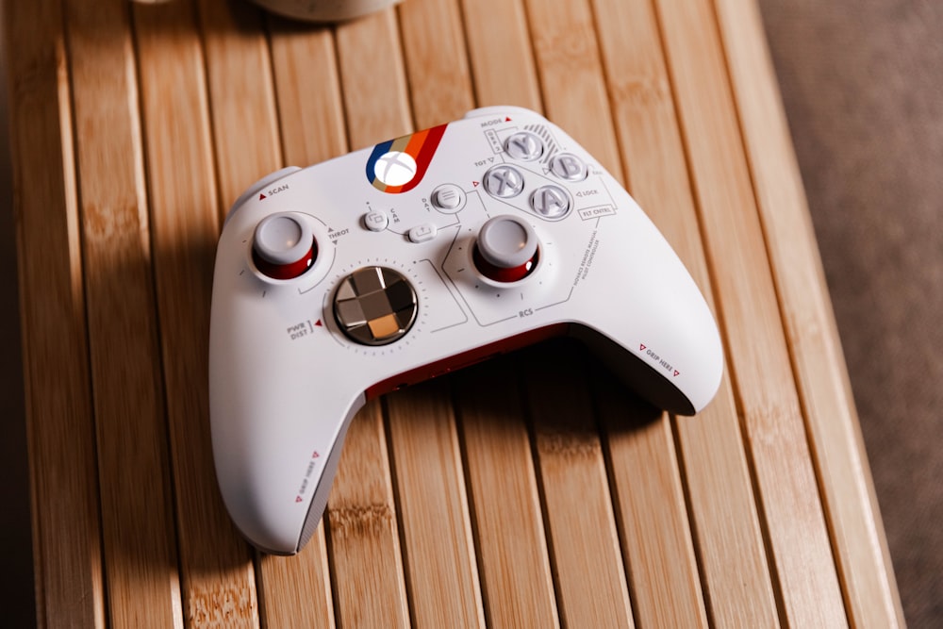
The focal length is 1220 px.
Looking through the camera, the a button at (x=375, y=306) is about 0.374 m away.
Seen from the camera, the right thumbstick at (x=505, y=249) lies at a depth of 0.372 m.
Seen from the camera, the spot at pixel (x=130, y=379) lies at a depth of 0.409 m.
